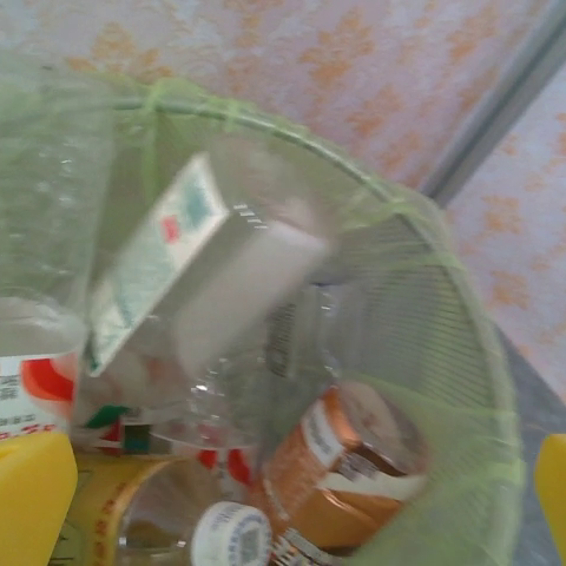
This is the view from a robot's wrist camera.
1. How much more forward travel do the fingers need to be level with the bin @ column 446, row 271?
Approx. 13.4 cm.
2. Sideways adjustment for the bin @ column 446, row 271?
Right 6.7 cm.
